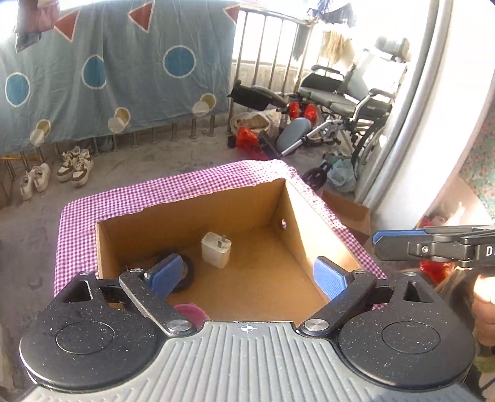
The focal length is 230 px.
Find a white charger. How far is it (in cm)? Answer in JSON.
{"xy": [216, 250], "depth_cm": 32.5}
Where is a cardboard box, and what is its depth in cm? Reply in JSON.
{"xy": [198, 235], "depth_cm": 35.5}
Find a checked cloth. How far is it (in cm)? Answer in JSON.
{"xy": [77, 223], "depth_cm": 36.1}
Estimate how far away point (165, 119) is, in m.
1.318
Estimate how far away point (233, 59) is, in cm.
128.9
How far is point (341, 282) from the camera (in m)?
0.096
